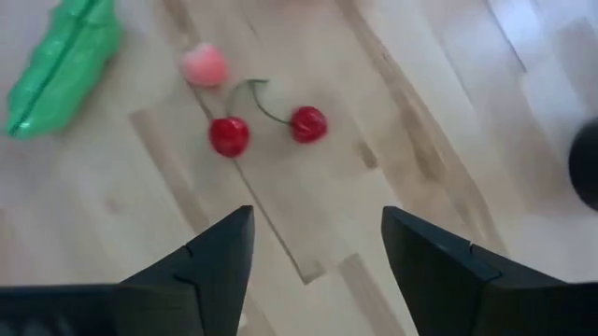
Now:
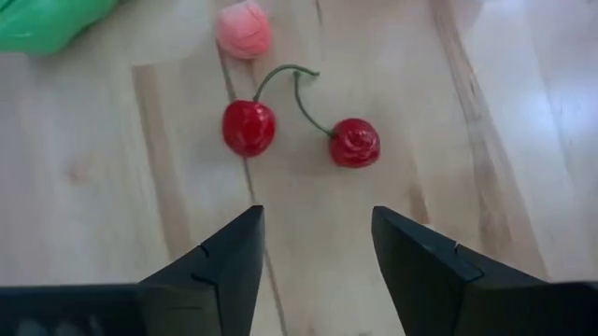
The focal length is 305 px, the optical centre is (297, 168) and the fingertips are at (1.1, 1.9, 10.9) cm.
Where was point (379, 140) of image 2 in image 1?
[325, 117]
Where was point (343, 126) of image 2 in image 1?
[296, 115]
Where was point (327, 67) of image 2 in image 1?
[273, 73]
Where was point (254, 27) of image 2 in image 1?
[212, 62]
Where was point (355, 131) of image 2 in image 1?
[306, 116]
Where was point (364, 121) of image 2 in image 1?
[310, 107]
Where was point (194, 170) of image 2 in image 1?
[200, 177]
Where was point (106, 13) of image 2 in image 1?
[97, 81]
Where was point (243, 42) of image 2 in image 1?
[207, 76]
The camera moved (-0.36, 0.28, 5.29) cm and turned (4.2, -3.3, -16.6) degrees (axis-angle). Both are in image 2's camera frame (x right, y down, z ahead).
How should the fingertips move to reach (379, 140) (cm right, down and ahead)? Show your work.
Same point in image 1: (325, 117)
Lens distortion: small
Corrected for the turn = (325, 117) rotated by (-4.2, 3.3, 16.6) degrees = (353, 152)
Parallax in x = 353 - 379 = -26 px
Pixels from centre = 353 - 297 = 56 px
Depth = (focal length * move right - pixels from centre * move ahead) / parallax = (305 * (-0.36) - 56 * 5.29) / (-26) = (-109.8 - 296.24) / (-26) = -406.04 / (-26) = 15.6 cm
Right of the camera = (x - centre x) * depth / focal length = (379 - 297) * 15.6 / 305 = 4.2 cm
Down from the camera = (y - centre y) * depth / focal length = (140 - 168) * 15.6 / 305 = -1.4 cm
From the fingertips = (right, down, depth) - fingertips = (4.2, -1.4, 15.6) - (1.1, 1.9, 10.9) = (3.1, -3.3, 4.7) cm
Between the fingers? no
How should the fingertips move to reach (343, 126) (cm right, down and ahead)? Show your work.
Same point in image 1: (296, 115)
Lens distortion: small
Corrected for the turn = (296, 115) rotated by (-4.2, 3.3, 16.6) degrees = (325, 142)
Parallax in x = 325 - 343 = -18 px
Pixels from centre = 325 - 297 = 28 px
Depth = (focal length * move right - pixels from centre * move ahead) / parallax = (305 * (-0.36) - 28 * 5.29) / (-18) = (-109.8 - 148.12) / (-18) = -257.92 / (-18) = 14.3 cm
Right of the camera = (x - centre x) * depth / focal length = (343 - 297) * 14.3 / 305 = 2.2 cm
Down from the camera = (y - centre y) * depth / focal length = (126 - 168) * 14.3 / 305 = -2.0 cm
From the fingertips = (right, down, depth) - fingertips = (2.2, -2.0, 14.3) - (1.1, 1.9, 10.9) = (1.1, -3.9, 3.4) cm
Between the fingers? no
